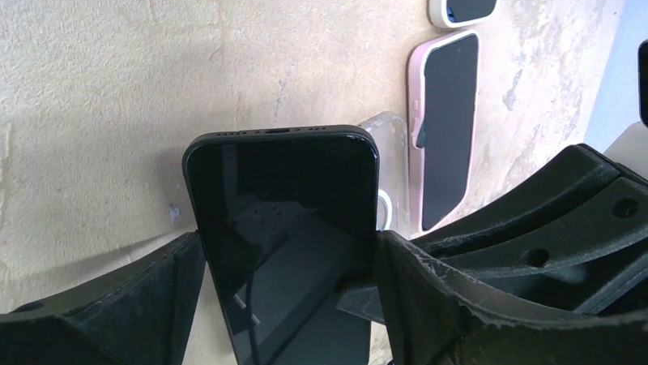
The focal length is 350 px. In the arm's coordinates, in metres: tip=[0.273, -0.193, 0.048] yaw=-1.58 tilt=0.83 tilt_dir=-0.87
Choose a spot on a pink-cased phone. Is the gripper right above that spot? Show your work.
Pink-cased phone: pixel (422, 50)
Going straight down, the gripper lands at: (291, 238)
Gap right in the image ≈ 0.125 m
Gap up in the image ≈ 0.078 m
Image right, in the arm's axes = (cos(yaw), sin(yaw)) = (cos(-1.58), sin(-1.58)) = (-0.009, -1.000)
Image up, in the arm's axes = (-sin(yaw), cos(yaw)) = (1.000, -0.009)
Move = gap right * image right + gap up * image up = 0.125 * (-0.009, -1.000) + 0.078 * (1.000, -0.009) = (0.077, -0.126) m
Goal = tip + move = (0.273, -0.193) + (0.077, -0.126) = (0.350, -0.319) m
Length of the move = sqrt(0.077^2 + (-0.126)^2) = 0.148 m
Lined up (within 0.02 m)? 0.148 >= 0.02, so no
